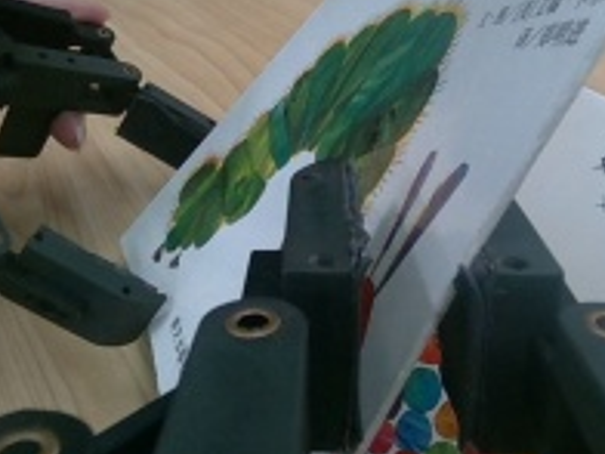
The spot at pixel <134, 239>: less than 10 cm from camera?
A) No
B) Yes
A
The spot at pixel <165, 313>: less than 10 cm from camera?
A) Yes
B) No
B
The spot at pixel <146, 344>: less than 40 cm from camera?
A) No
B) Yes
B
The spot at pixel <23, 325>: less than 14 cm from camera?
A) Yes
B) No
B
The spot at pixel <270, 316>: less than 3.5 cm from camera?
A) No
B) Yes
A
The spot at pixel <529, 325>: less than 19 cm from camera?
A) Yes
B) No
A
